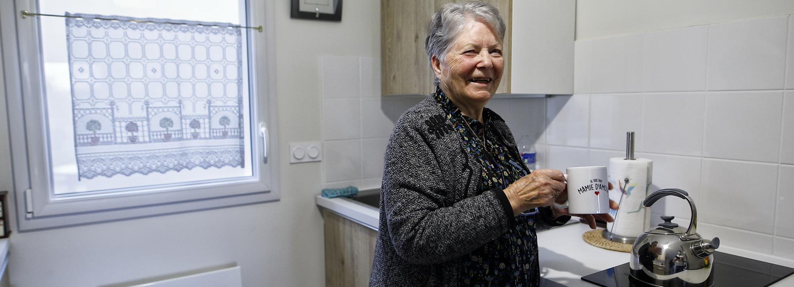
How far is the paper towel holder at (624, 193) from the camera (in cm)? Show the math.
Opposite edges: (634, 133), (625, 244)
True size ≈ 30.8 cm
Size in the image = √((634 - 625)² + (244 - 133)²) = 111 px
Focal length ≈ 500 px
Distance from the camera = focal length × true size / size in the image = 500 × 30.8 / 111 = 138.7 cm
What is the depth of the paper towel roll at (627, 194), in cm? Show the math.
Opposite edges: (637, 158), (633, 239)
True size ≈ 22.2 cm
Size in the image = √((637 - 633)² + (239 - 158)²) = 81 px
Distance from the camera = focal length × true size / size in the image = 500 × 22.2 / 81 = 137.0 cm
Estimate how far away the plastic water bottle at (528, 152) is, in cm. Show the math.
Opposite edges: (525, 134), (531, 170)
True size ≈ 13.8 cm
Size in the image = √((531 - 525)² + (170 - 134)²) = 36 px
Distance from the camera = focal length × true size / size in the image = 500 × 13.8 / 36 = 191.7 cm
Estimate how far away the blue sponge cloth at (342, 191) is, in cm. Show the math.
Opposite edges: (320, 194), (359, 190)
True size ≈ 15.7 cm
Size in the image = √((359 - 320)² + (194 - 190)²) = 39 px
Distance from the camera = focal length × true size / size in the image = 500 × 15.7 / 39 = 201.3 cm
